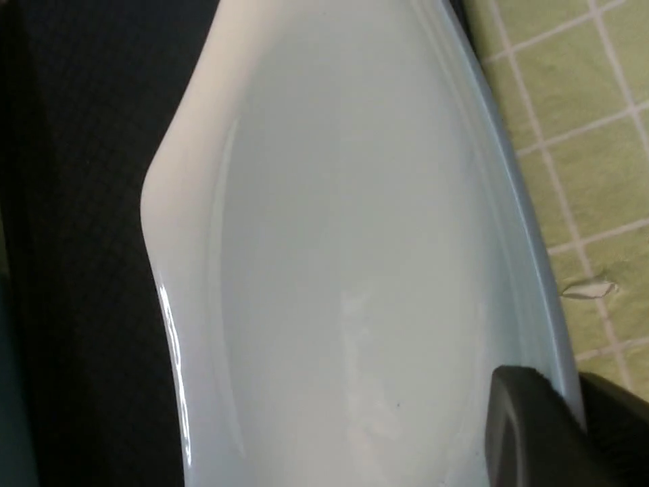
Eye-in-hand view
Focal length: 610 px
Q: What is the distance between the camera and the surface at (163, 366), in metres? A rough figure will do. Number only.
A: 0.35
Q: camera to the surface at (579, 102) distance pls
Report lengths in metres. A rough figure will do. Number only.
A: 0.28
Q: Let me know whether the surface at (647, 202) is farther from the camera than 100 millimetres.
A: yes
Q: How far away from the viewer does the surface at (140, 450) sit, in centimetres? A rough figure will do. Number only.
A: 35
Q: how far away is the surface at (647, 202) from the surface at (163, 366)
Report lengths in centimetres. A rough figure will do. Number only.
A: 26
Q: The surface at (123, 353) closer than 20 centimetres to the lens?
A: no
